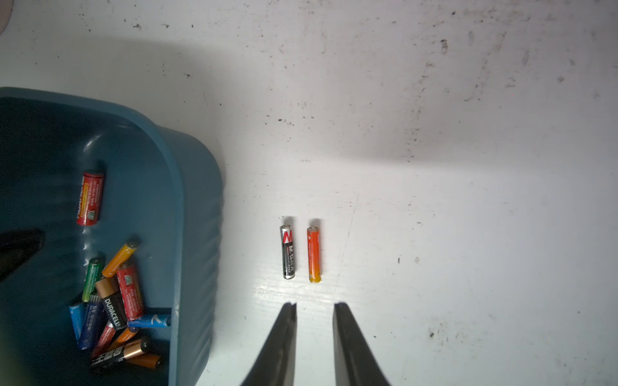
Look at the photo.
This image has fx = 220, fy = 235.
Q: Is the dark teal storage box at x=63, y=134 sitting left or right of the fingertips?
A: That's left.
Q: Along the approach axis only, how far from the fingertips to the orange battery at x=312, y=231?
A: Roughly 8.2 centimeters.
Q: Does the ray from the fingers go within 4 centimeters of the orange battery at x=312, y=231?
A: Yes
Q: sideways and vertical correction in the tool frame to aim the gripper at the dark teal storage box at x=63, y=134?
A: Move 21.5 centimeters left and 4.6 centimeters up.
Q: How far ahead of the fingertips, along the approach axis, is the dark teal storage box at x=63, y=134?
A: Looks like 12.5 centimeters.
